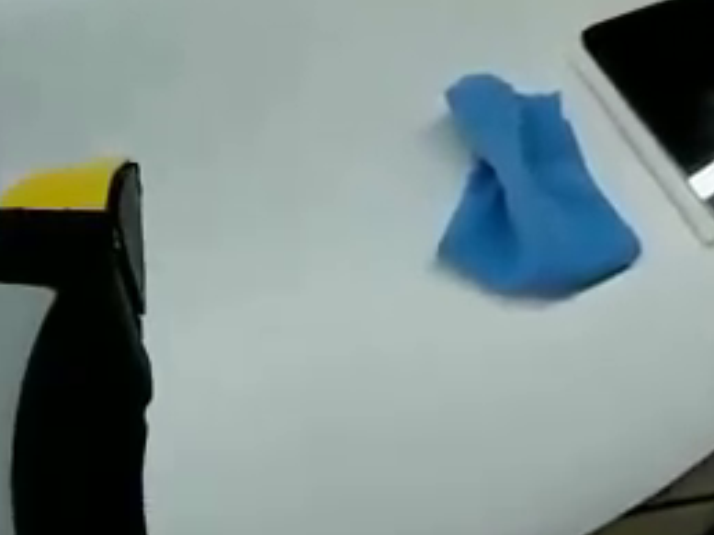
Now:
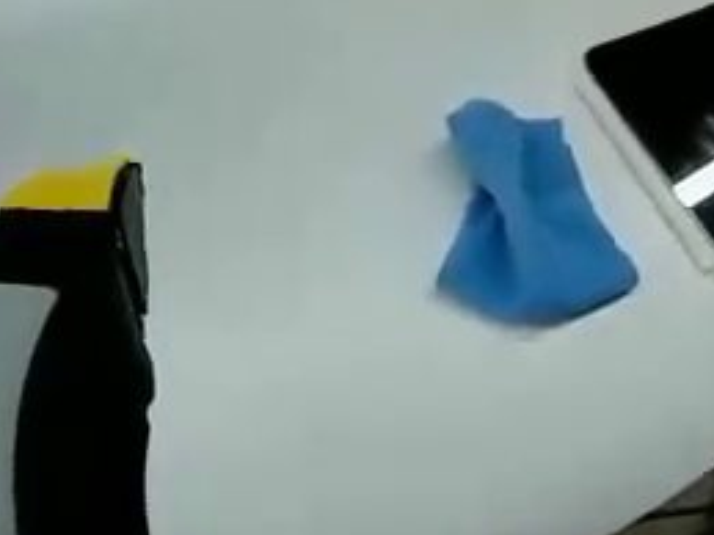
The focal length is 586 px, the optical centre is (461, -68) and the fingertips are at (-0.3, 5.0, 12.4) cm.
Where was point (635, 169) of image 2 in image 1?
[635, 144]
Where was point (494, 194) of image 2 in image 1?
[495, 167]
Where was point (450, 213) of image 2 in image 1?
[451, 185]
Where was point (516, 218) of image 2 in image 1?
[517, 190]
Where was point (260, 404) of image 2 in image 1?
[260, 383]
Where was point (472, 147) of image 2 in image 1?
[472, 121]
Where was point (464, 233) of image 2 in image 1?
[465, 204]
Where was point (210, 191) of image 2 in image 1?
[209, 170]
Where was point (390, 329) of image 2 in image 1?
[390, 307]
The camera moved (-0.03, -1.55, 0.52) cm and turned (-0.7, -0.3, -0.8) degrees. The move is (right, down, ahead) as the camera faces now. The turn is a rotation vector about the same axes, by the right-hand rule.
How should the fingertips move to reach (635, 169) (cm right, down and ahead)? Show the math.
Match in image 1: (635, 144)
Lens distortion: too large to triangulate
Depth ≈ 29.8 cm
Right of the camera ≈ 9.7 cm
Down from the camera ≈ 13.3 cm
From the fingertips = (right, down, depth) − fingertips = (9.7, 13.3, 29.8) − (-0.3, 5.0, 12.4) = (10.0, 8.3, 17.4) cm
Is that point where the fingertips would close? no
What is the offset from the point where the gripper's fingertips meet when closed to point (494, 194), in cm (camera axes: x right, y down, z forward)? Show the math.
Match in image 1: (495, 167)
Lens distortion: too large to triangulate
Depth ≈ 25.3 cm
Right of the camera ≈ 1.6 cm
Down from the camera ≈ 12.2 cm
From the fingertips = (right, down, depth) − fingertips = (1.6, 12.2, 25.3) − (-0.3, 5.0, 12.4) = (1.9, 7.2, 12.9) cm
Is that point where the fingertips would close? no
